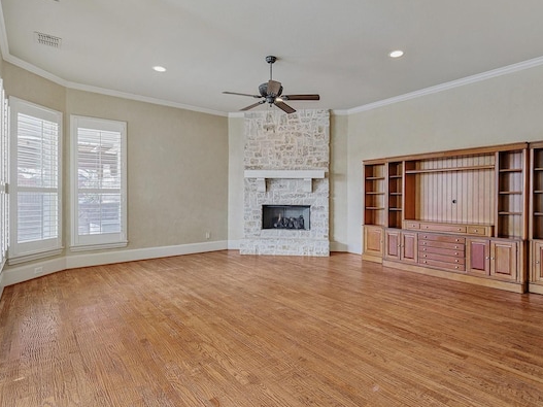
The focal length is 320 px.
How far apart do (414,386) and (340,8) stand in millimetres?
3487

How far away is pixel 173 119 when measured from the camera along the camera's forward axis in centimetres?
694

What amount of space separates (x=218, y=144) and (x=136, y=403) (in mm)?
6161

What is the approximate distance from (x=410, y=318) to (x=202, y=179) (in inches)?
212

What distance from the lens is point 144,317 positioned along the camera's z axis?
11.5 ft

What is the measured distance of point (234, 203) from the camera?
7.77m

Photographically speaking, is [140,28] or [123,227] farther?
[123,227]

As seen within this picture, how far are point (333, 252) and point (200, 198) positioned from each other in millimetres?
3291

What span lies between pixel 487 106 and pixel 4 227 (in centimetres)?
723

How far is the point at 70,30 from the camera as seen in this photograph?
3875 mm

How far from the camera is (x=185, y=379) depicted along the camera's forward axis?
7.63ft

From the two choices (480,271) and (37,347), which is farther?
(480,271)

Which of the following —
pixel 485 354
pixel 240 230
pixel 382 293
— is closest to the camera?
pixel 485 354

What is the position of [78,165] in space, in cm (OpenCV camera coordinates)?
(-341, -68, 577)

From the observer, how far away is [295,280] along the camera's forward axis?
4928 millimetres

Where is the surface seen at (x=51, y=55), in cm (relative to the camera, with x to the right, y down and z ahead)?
(-310, -209, 458)

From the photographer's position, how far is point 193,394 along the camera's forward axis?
2.16 metres

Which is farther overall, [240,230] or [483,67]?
[240,230]

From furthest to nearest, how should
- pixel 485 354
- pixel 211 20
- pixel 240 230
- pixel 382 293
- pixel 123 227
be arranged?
pixel 240 230, pixel 123 227, pixel 382 293, pixel 211 20, pixel 485 354

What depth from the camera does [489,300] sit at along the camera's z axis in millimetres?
3963

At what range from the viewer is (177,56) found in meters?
4.53

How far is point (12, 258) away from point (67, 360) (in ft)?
10.0

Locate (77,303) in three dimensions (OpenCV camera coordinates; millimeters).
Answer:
(-2360, 1219, 3993)
